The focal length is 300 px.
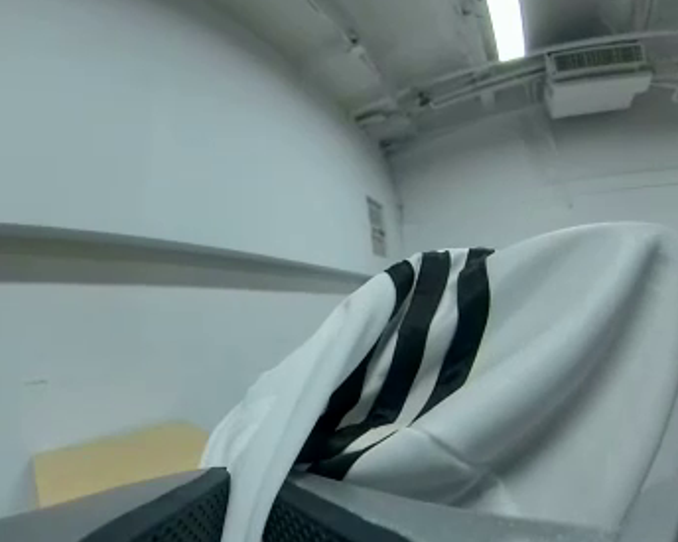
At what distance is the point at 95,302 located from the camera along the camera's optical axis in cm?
83.8

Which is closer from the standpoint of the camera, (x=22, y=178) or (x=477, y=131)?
(x=22, y=178)

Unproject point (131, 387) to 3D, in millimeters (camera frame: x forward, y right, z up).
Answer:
(904, -791, -452)

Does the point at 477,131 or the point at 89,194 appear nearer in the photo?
the point at 89,194

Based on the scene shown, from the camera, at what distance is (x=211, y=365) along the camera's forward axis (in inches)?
50.26

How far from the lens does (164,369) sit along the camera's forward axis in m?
1.05

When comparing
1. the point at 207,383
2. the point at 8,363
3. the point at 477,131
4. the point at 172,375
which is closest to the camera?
the point at 8,363

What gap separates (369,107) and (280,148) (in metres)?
1.52

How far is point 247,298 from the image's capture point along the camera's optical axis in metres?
1.55

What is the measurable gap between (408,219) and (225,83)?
8.639 ft

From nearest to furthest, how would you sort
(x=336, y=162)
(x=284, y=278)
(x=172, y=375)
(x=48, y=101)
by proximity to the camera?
(x=48, y=101), (x=172, y=375), (x=284, y=278), (x=336, y=162)

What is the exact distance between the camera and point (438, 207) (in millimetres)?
3517

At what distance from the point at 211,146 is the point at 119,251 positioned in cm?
70.0

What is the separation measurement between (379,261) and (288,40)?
2037mm

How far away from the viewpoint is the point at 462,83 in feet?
9.33

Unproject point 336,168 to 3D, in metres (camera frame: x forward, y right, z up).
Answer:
(2.489, -0.002, 0.844)

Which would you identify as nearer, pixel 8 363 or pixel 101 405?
pixel 8 363

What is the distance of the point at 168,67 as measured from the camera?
45.40 inches

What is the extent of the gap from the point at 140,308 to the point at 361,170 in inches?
97.24

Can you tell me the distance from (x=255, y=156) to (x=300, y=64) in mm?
1202

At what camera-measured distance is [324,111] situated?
2.49 m

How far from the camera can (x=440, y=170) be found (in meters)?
3.52

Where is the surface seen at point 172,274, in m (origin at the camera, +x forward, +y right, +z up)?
(1.156, -0.714, -0.002)
